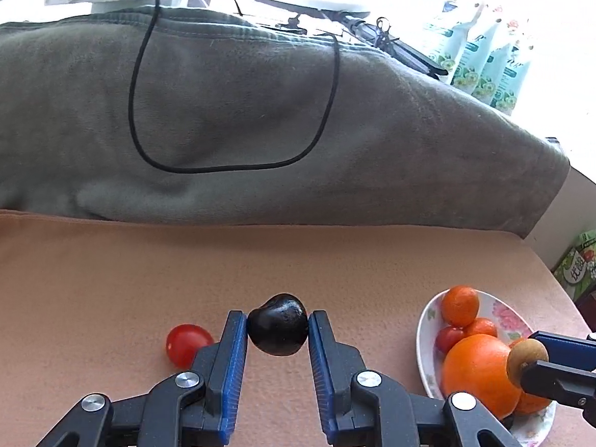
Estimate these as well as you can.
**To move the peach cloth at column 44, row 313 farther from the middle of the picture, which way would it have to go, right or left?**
left

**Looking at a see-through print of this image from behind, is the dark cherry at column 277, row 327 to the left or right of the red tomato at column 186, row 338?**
left

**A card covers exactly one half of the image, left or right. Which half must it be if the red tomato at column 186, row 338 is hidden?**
left

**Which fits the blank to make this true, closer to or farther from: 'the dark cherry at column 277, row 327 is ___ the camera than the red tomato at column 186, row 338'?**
closer to

